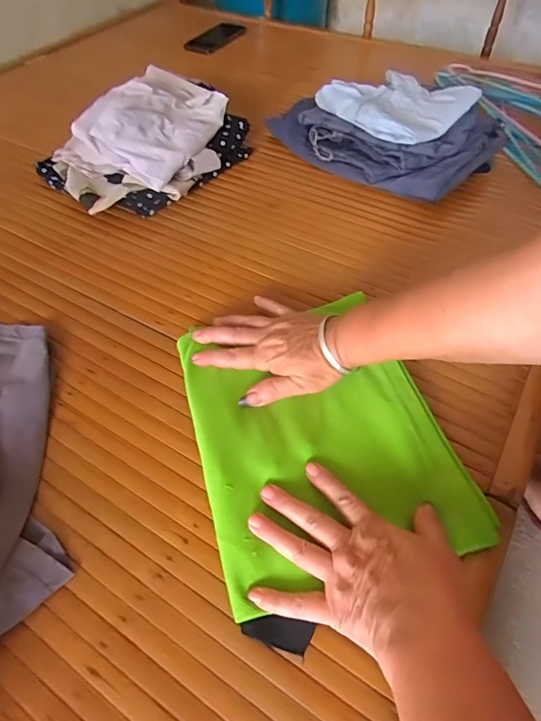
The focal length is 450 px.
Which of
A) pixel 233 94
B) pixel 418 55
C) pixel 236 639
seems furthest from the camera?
pixel 418 55

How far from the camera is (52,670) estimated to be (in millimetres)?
311

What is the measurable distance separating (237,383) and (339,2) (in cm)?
153.2

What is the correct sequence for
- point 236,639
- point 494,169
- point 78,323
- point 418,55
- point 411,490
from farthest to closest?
point 418,55, point 494,169, point 78,323, point 411,490, point 236,639

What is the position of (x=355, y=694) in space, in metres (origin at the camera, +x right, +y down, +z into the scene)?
(0.057, 0.223, 0.299)

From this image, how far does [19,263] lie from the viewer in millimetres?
567

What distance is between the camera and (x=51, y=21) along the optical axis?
1.144 metres

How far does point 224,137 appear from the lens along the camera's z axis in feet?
2.217

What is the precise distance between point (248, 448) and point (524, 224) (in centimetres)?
48.6

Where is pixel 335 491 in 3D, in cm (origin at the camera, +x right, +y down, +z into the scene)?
(5.1, 10.2, 34.7)

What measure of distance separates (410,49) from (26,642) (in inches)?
48.84

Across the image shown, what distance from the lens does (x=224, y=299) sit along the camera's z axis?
0.518 meters

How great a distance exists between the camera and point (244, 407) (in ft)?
1.338

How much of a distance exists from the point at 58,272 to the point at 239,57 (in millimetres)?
739

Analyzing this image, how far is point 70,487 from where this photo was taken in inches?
15.28

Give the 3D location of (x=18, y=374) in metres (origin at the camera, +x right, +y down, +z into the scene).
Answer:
(-0.248, 0.014, 0.440)

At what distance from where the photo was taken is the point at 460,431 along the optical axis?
1.347ft

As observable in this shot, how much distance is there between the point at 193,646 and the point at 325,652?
0.307ft

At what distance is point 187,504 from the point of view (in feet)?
1.239

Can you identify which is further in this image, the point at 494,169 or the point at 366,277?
the point at 494,169

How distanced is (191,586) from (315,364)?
20.5 centimetres

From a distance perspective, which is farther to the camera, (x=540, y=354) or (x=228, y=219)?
(x=228, y=219)

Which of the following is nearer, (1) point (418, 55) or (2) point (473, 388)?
(2) point (473, 388)
